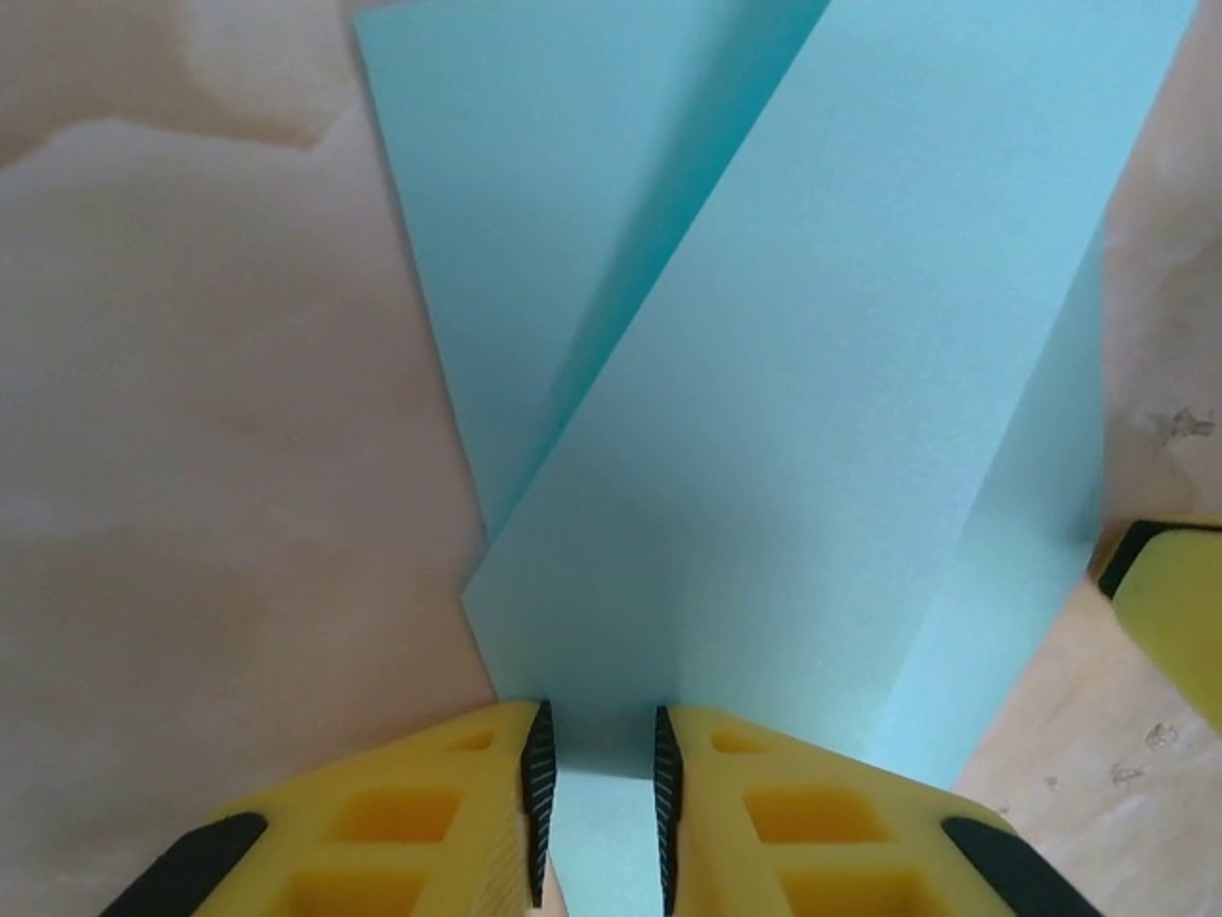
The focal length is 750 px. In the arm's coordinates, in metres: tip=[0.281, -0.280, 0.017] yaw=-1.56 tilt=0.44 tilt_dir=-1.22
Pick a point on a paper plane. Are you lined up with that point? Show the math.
Paper plane: pixel (821, 440)
Spot straight below the gripper: (596, 727)
Gap right in the image ≈ 0.030 m
Gap up in the image ≈ 0.035 m
Image right, in the arm's axes = (cos(yaw), sin(yaw)) = (cos(-1.56), sin(-1.56)) = (0.011, -1.000)
Image up, in the arm's axes = (-sin(yaw), cos(yaw)) = (1.000, 0.011)
Move = gap right × image right + gap up × image up = 0.030 × (0.011, -1.000) + 0.035 × (1.000, 0.011) = (0.035, -0.030) m
Target = tip + move = (0.281, -0.280) + (0.035, -0.030) = (0.316, -0.310) m
Distance to move = √(0.035² + (-0.030)²) = 0.046 m
Lined up (within 0.02 m)? 0.046 ≥ 0.02, so no
